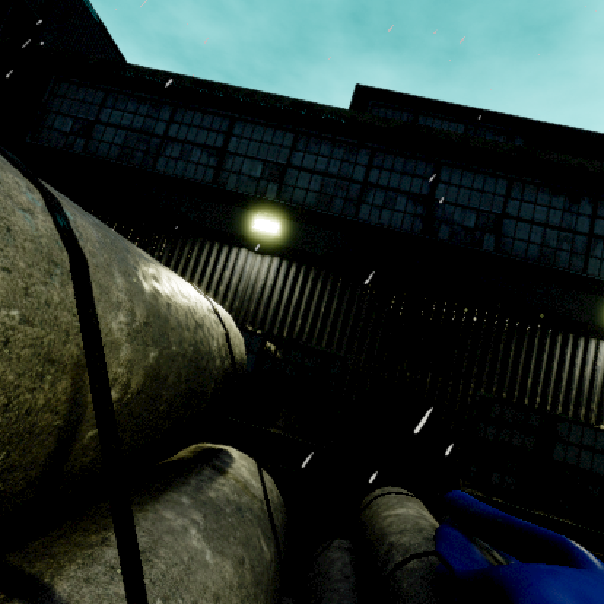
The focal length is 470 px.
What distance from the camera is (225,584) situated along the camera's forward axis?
3022 mm

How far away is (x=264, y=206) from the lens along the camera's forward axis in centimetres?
818

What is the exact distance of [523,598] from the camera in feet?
9.35

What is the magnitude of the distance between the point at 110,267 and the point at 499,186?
760 centimetres

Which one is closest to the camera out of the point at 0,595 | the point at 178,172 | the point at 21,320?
the point at 21,320

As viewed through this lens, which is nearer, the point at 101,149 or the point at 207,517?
the point at 207,517

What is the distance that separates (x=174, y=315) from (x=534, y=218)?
7062mm

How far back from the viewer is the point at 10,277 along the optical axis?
1.48 metres

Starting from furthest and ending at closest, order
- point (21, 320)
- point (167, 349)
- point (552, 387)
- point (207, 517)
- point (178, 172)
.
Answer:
point (178, 172)
point (552, 387)
point (207, 517)
point (167, 349)
point (21, 320)

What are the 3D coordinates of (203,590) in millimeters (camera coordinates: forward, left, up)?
(2750, 566, -1619)

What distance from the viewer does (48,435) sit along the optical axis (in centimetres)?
178

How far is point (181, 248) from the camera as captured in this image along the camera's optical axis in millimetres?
8121

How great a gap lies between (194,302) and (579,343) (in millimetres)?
6411

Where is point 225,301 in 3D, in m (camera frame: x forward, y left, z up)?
(7.95, 1.33, 0.05)

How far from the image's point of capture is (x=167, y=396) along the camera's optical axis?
3.05 metres

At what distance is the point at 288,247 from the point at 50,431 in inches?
255

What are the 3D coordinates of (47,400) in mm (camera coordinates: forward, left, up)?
(1702, 934, -352)

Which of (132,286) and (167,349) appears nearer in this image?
(132,286)

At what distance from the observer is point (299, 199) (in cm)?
832

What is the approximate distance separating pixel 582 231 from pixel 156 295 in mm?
7707

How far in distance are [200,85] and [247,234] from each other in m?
3.04

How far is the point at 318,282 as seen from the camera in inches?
312

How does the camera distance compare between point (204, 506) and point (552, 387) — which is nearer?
point (204, 506)
